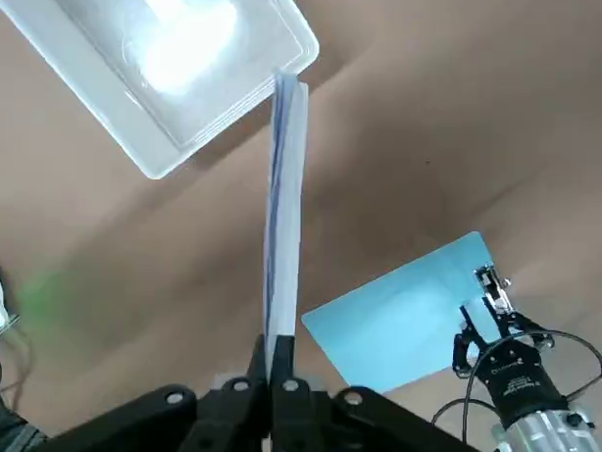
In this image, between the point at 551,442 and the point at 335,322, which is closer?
the point at 551,442

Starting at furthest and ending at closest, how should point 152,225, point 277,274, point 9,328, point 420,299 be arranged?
1. point 9,328
2. point 420,299
3. point 152,225
4. point 277,274

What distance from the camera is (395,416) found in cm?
9.4

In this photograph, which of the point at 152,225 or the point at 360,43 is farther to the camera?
the point at 152,225

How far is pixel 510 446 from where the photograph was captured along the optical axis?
403mm

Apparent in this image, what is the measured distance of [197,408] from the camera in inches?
4.07

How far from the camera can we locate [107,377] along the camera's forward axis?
693 mm

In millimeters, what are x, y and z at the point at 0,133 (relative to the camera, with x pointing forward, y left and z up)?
(525, 420, 129)

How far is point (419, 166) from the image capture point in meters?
0.530

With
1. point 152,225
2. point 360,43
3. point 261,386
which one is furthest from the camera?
point 152,225

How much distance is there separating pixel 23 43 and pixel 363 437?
605 millimetres

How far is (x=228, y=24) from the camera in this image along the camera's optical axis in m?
0.465

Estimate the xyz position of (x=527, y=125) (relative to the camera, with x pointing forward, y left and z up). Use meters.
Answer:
(0.507, -0.302, 0.133)

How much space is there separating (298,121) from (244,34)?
37.1cm

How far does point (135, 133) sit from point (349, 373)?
1.704 ft

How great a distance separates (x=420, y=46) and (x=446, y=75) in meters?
0.050

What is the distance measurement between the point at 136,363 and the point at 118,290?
0.503ft

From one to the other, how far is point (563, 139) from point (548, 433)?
0.367m

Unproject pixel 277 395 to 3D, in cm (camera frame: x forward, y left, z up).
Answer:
(10.4, 0.6, -4.7)

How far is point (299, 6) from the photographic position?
0.459 metres

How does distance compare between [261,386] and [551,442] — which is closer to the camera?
[261,386]

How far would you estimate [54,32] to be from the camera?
1.392ft

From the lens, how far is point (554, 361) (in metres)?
0.656
